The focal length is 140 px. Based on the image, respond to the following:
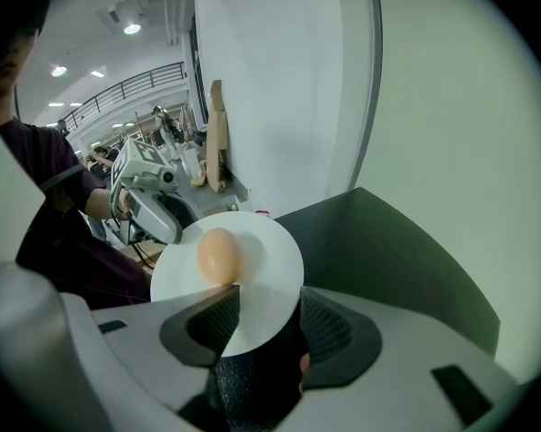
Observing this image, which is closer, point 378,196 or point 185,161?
point 378,196

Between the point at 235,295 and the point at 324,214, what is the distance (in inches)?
6.52

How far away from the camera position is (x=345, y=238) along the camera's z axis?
0.17 metres

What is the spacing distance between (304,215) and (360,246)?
0.09 m

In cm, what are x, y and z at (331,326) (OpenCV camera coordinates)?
(3.7, 6.7, 6.6)

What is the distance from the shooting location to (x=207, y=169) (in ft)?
6.64

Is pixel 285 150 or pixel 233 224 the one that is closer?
pixel 233 224

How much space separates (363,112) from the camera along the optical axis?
0.36 meters

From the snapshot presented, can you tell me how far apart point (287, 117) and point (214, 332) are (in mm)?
685

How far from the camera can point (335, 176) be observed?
0.50m

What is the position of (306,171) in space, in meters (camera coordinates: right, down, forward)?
(0.156, -0.193, 0.565)

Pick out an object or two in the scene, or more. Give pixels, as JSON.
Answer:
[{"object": "egg", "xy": [216, 255]}]

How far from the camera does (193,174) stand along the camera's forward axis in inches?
86.16

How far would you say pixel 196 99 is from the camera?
3.60 metres

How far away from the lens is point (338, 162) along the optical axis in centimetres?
46.0

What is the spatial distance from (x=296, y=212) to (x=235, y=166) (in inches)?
61.11

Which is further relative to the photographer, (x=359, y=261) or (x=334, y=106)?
(x=334, y=106)

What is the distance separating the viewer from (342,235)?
0.566 ft
